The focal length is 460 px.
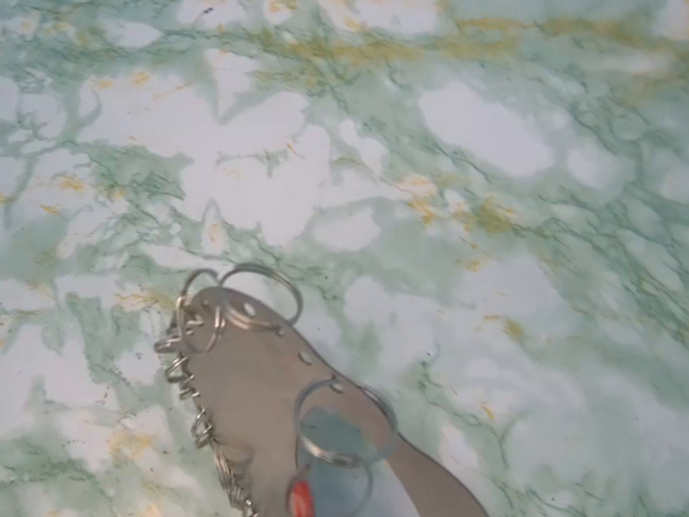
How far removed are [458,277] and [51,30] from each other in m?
0.394

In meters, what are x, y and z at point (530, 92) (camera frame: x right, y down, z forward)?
(0.108, -0.090, 0.288)

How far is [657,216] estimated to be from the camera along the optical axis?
250 millimetres

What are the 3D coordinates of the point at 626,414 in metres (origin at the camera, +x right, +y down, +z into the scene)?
(0.130, 0.069, 0.220)

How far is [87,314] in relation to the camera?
289 millimetres

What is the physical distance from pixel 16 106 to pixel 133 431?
0.282 meters

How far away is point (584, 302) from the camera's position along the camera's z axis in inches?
9.50

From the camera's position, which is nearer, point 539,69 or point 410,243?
point 410,243

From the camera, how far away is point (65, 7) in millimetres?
398

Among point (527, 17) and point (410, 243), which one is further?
point (527, 17)

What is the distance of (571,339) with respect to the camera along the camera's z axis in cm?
23.6

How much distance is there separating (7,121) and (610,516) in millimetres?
476

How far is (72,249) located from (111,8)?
0.672 feet

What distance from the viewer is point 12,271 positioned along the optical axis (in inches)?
12.30

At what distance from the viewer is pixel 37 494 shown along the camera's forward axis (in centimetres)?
25.2

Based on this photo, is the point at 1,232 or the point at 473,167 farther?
the point at 1,232

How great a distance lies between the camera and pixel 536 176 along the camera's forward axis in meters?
0.269
